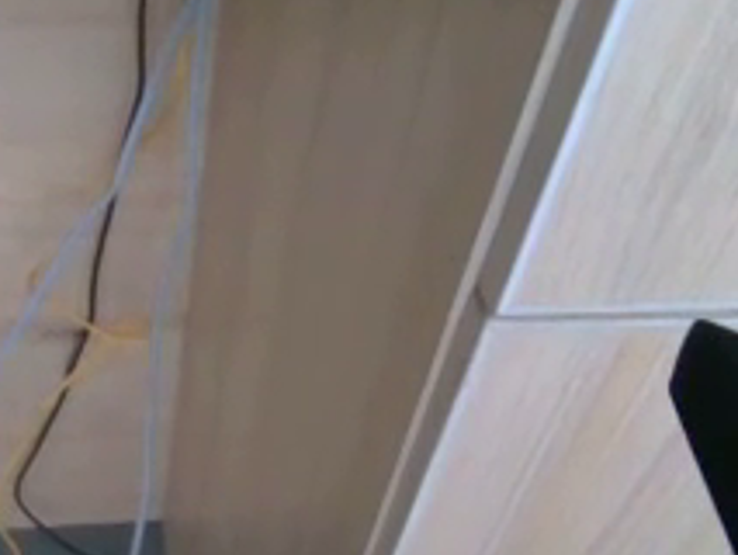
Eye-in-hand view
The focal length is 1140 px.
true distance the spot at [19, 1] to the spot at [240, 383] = 31.6 cm
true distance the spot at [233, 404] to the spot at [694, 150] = 49.2 cm
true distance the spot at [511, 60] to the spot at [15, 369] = 79.7 cm
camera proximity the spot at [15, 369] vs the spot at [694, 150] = the spot at [694, 150]
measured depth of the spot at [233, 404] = 79.7 cm
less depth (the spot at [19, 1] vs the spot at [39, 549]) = the spot at [19, 1]
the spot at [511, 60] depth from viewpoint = 35.8 cm
